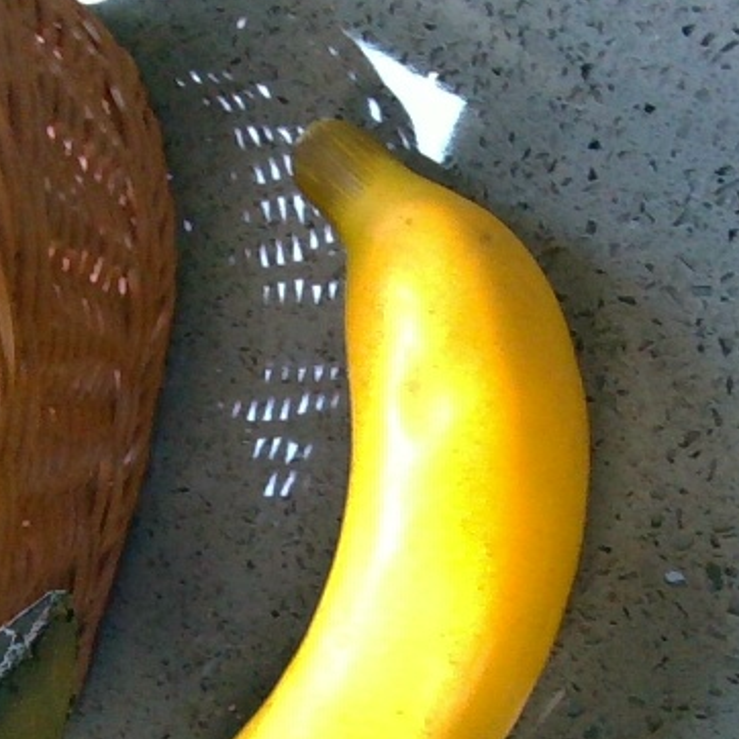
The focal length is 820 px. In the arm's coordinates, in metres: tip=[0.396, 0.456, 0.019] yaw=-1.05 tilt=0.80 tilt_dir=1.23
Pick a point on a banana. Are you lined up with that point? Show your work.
Banana: pixel (409, 682)
Where the gripper would land, going straight down: (490, 598)
Error right in the image ≈ -0.013 m
Error up in the image ≈ -0.014 m
Image right, in the arm's axes = (cos(yaw), sin(yaw)) = (cos(-1.05), sin(-1.05)) = (0.498, -0.867)
Image up, in the arm's axes = (-sin(yaw), cos(yaw)) = (0.867, 0.498)
Move = error right × image right + error up × image up = -0.013 × (0.498, -0.867) + (-0.014) × (0.867, 0.498) = (-0.019, 0.004) m
New position = tip + move = (0.396, 0.456) + (-0.019, 0.004) = (0.377, 0.460) m
Distance to move = √((-0.019)² + 0.004²) = 0.019 m
Lined up (within 0.02 m)? 0.019 < 0.02, so yes
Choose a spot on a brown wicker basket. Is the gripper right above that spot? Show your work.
Brown wicker basket: pixel (5, 321)
Where the gripper would land, going straight down: (490, 598)
Error right in the image ≈ -0.069 m
Error up in the image ≈ 0.042 m
Image right, in the arm's axes = (cos(yaw), sin(yaw)) = (cos(-1.05), sin(-1.05)) = (0.498, -0.867)
Image up, in the arm's axes = (-sin(yaw), cos(yaw)) = (0.867, 0.498)
Move = error right × image right + error up × image up = -0.069 × (0.498, -0.867) + 0.042 × (0.867, 0.498) = (0.002, 0.081) m
New position = tip + move = (0.396, 0.456) + (0.002, 0.081) = (0.398, 0.537) m
Distance to move = √(0.002² + 0.081²) = 0.081 m
Lined up (within 0.02 m)? 0.081 ≥ 0.02, so no
